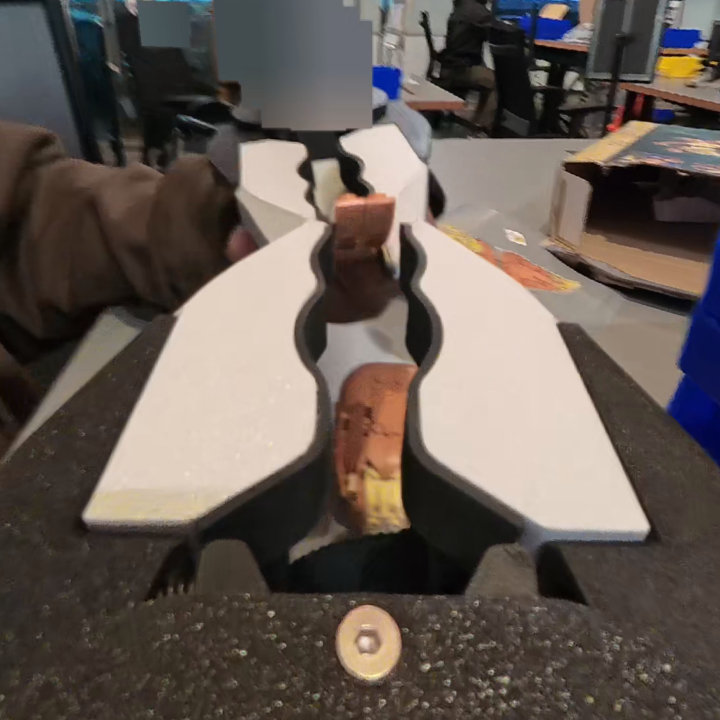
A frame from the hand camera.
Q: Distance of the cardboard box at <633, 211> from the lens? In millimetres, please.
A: 578
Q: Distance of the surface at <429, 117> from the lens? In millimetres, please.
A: 2035
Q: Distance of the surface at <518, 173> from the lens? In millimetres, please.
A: 707
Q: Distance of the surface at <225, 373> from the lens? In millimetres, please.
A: 85
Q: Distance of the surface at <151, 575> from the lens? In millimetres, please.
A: 64
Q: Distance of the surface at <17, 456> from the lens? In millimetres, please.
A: 74
